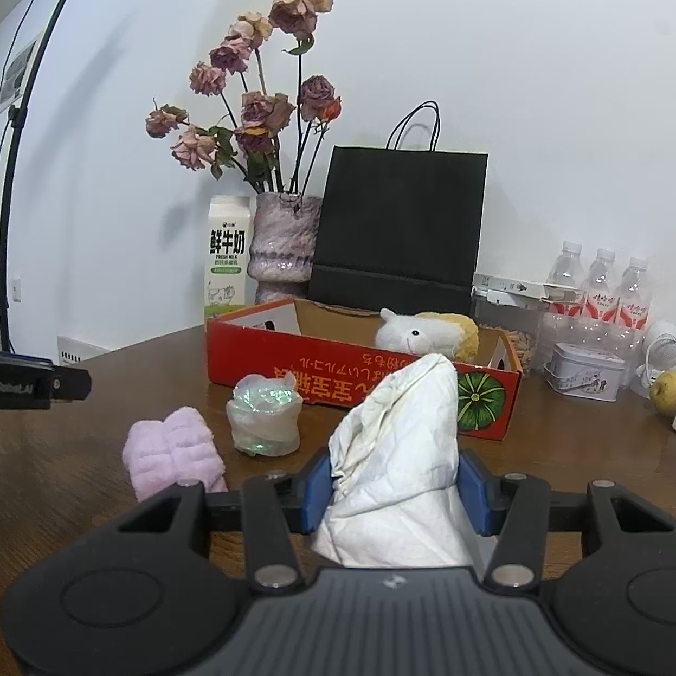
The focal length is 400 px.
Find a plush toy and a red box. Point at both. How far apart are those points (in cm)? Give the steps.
Plush toy: pixel (448, 334), depth: about 39.7 cm
Red box: pixel (333, 359), depth: about 38.3 cm
Difference in the image plane: about 11.4 cm
Depth difference = 39.7 - 38.3 = 1.4 cm
Straight-line distance = sqrt(difference in the image plane^2 + depth difference^2) = sqrt(11.4^2 + 1.4^2) = 11.5 cm
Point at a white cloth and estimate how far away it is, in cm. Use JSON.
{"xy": [396, 513], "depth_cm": 11.0}
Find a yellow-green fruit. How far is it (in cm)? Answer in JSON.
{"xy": [667, 388], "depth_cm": 48.1}
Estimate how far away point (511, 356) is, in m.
0.43
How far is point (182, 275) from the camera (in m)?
0.81
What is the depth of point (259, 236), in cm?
61.9
